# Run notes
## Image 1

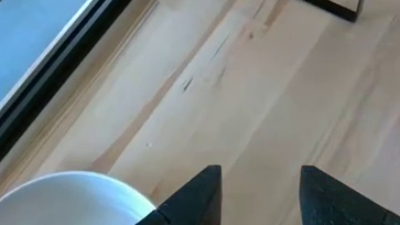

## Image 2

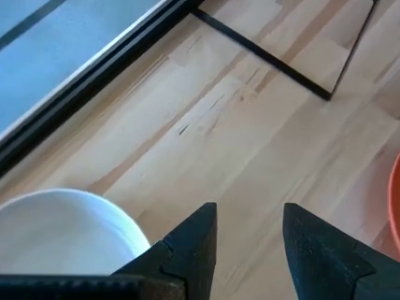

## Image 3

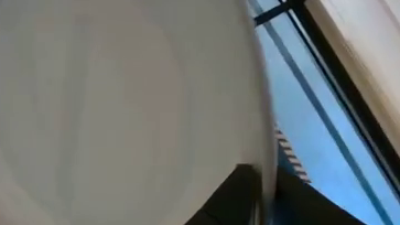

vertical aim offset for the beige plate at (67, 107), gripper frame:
Up 9 mm.
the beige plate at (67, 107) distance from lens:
149 mm.
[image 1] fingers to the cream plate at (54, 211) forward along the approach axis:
162 mm.
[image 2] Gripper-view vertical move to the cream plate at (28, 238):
Down.
